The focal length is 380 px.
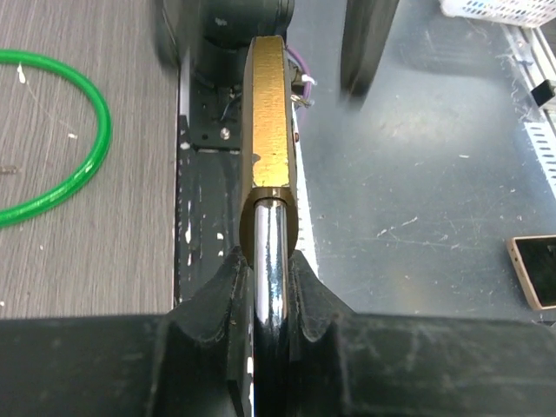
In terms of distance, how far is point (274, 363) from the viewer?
0.081m

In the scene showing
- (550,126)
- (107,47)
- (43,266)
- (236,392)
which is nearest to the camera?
(236,392)

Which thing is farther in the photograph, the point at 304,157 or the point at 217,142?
the point at 304,157

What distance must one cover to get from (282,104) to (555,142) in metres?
0.586

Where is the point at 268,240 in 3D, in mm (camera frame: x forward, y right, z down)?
(89, -2, 8)

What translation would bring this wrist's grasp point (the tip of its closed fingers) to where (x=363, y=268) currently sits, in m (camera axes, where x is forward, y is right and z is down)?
(0.219, 0.089, 0.040)

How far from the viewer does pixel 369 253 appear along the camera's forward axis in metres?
0.377

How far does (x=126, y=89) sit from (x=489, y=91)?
48.2 cm

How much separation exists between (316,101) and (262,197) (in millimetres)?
379

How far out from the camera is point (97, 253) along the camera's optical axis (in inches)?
12.31

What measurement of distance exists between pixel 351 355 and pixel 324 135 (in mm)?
407

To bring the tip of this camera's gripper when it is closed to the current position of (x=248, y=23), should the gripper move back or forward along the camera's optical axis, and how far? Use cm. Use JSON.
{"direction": "forward", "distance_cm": 16.1}

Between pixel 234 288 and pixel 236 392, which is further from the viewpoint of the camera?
pixel 234 288

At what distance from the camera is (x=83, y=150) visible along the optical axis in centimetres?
34.6

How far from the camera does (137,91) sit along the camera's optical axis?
0.388 metres

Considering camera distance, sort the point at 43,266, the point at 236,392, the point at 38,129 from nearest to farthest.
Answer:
1. the point at 236,392
2. the point at 43,266
3. the point at 38,129

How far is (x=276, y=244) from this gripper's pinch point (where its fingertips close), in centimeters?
6.0

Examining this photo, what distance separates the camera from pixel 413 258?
1.271ft

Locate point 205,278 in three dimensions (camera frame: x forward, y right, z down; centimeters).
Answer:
(32.7, -6.4, 6.1)

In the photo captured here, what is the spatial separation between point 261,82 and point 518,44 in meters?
0.678

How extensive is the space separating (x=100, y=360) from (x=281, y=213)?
0.062 meters

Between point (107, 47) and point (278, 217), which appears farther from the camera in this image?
point (107, 47)

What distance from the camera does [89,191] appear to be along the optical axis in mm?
332

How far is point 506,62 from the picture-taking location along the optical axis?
0.574 m

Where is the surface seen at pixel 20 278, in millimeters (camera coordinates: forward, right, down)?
(290, -203, 55)

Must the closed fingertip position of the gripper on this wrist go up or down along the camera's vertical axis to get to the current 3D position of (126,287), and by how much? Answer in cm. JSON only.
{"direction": "down", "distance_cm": 4.7}

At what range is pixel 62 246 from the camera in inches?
12.12
